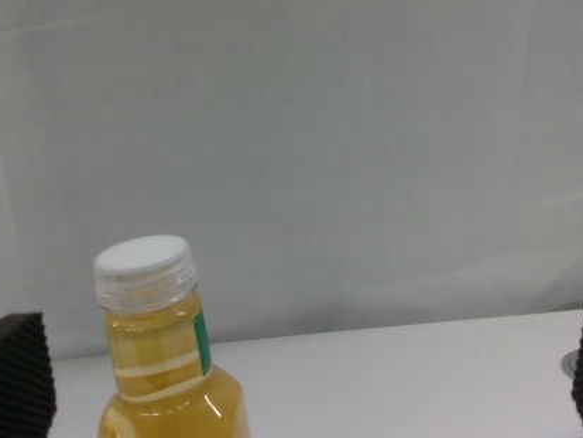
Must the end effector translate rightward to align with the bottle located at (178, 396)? no
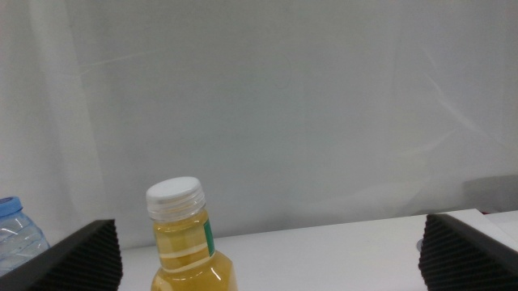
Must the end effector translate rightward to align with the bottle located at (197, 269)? no
